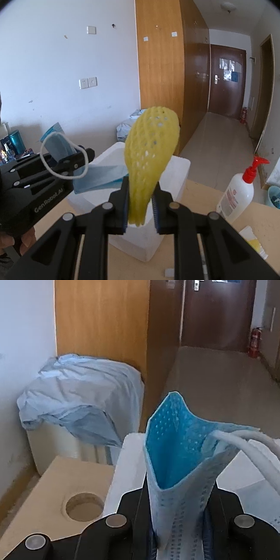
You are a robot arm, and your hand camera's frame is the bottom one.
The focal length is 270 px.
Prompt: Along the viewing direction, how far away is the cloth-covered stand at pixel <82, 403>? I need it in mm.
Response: 1166 mm.

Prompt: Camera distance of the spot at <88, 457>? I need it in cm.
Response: 129 cm.

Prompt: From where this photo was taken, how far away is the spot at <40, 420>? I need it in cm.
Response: 121 cm.

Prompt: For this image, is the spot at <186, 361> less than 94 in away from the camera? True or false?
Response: False.

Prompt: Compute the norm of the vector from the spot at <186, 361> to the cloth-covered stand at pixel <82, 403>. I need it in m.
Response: 2.32 m.

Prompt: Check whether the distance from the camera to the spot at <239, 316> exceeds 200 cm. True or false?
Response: True.

